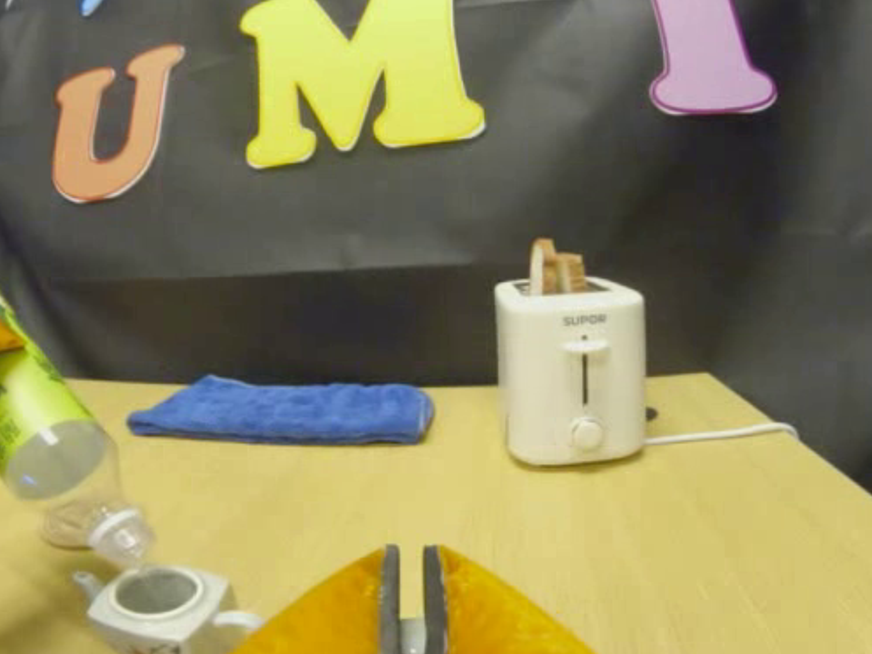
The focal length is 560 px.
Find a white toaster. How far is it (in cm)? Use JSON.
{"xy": [567, 337], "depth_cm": 43.5}
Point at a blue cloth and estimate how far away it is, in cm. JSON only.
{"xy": [216, 411], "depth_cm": 60.1}
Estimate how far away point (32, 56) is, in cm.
92.0
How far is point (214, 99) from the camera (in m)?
0.775
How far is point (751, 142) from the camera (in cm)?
54.5
